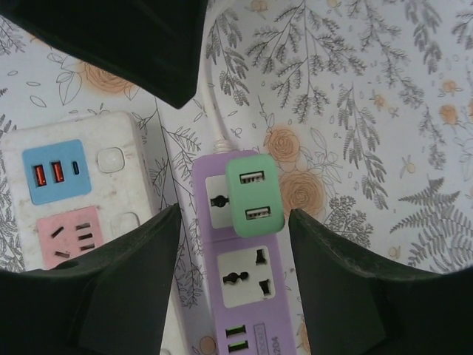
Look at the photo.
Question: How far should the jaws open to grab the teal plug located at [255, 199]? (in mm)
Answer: Maybe 25 millimetres.

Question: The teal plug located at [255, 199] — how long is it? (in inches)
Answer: Best guess, 1.5 inches.

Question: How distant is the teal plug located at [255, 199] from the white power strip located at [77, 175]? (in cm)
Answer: Around 11.1 centimetres.

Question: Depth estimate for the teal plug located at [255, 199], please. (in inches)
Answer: Somewhere near 5.7 inches.

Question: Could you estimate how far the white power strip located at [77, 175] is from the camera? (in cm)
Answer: 17.5 centimetres.

